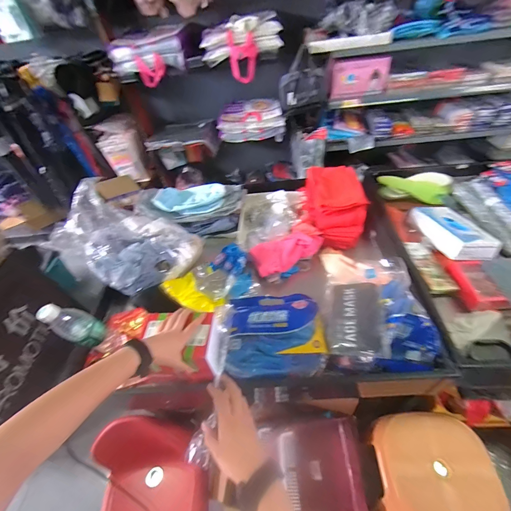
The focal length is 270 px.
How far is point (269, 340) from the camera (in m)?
0.642
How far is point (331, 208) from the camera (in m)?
0.927
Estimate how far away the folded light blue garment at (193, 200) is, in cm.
109.4
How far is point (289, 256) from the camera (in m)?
0.882
